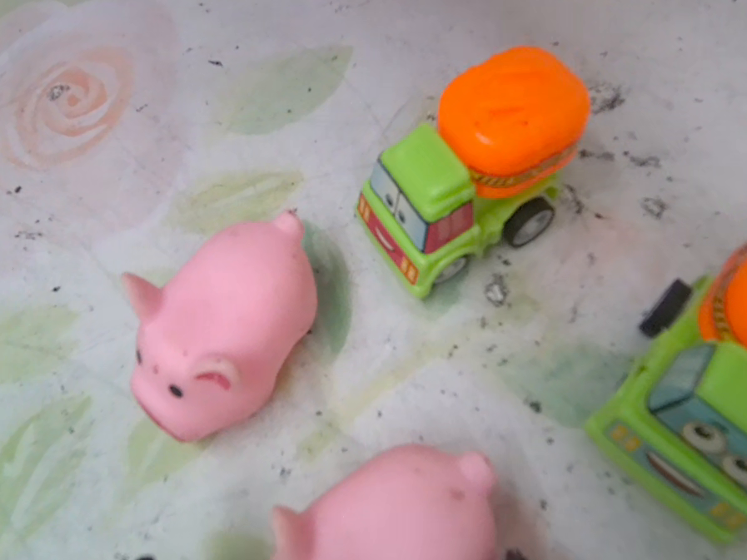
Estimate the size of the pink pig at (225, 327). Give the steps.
True size ~ 4.0 cm
Opposite edges: (134, 368), (315, 288)
Apparent size = sqrt((315 - 134)**2 + (368 - 288)**2) = 198 px
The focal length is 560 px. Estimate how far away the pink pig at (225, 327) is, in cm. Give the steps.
Depth = focal length * true size / apparent size = 560 * 4.0 / 198 = 11.3 cm
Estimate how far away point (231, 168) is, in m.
0.16
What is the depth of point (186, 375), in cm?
10.7
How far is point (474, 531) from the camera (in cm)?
9.2
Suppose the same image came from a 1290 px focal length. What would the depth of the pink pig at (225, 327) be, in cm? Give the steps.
Depth = focal length * true size / apparent size = 1290 * 4.0 / 198 = 26.1 cm
